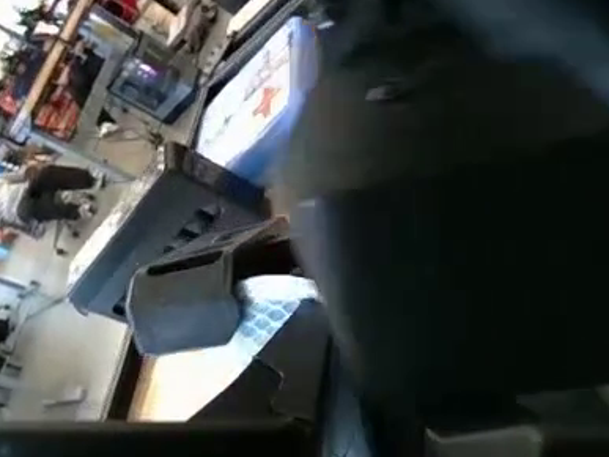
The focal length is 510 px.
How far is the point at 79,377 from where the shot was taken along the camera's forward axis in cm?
308.3

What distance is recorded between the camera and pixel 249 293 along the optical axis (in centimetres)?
13.3

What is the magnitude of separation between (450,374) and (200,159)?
368 mm

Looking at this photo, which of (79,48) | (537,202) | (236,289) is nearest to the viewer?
(537,202)

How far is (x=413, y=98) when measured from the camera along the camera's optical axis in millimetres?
65

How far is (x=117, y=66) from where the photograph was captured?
3.77 m

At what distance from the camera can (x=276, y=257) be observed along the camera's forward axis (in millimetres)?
148

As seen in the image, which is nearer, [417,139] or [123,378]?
[417,139]

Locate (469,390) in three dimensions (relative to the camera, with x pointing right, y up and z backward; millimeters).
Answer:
(20, -20, -63)

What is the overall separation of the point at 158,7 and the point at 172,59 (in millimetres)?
966

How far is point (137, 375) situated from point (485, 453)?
49.9 cm

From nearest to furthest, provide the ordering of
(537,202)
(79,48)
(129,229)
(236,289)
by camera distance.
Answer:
1. (537,202)
2. (236,289)
3. (129,229)
4. (79,48)

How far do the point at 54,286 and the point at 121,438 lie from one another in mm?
4656

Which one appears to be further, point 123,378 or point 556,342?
point 123,378

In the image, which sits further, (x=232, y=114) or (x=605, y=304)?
(x=232, y=114)

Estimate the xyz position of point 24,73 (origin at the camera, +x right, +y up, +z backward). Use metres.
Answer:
(-1.939, 1.073, -3.452)

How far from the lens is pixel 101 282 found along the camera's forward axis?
1.438 feet

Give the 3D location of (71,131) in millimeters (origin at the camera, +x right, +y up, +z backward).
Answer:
(-1689, 702, -3637)

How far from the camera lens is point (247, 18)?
687 millimetres

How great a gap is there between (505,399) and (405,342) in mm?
14

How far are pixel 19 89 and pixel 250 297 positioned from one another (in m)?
3.97

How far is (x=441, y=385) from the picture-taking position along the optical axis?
6.4cm

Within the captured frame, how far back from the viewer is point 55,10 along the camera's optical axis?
3831 mm
